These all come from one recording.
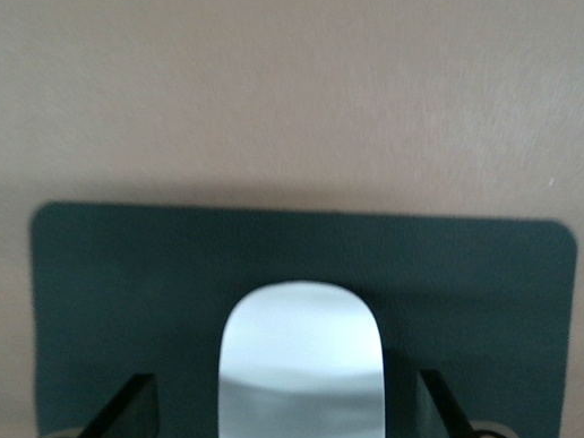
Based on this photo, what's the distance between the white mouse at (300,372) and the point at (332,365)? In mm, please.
11 mm
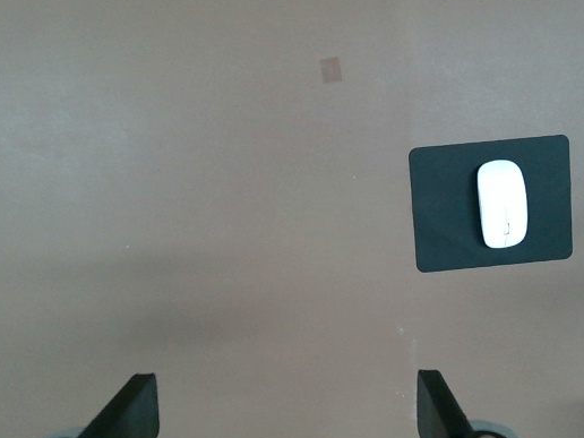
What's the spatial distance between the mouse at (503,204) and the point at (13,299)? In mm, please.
647 mm
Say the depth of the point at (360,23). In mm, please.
533 mm
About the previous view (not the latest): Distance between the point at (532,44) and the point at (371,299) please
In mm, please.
108 mm
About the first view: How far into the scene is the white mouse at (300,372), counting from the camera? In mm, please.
153 mm
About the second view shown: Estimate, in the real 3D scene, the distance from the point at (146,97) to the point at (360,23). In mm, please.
282 mm
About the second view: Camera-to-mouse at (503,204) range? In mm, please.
533 mm
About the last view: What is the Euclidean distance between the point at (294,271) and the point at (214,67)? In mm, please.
277 mm
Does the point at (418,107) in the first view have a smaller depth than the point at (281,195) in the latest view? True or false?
True
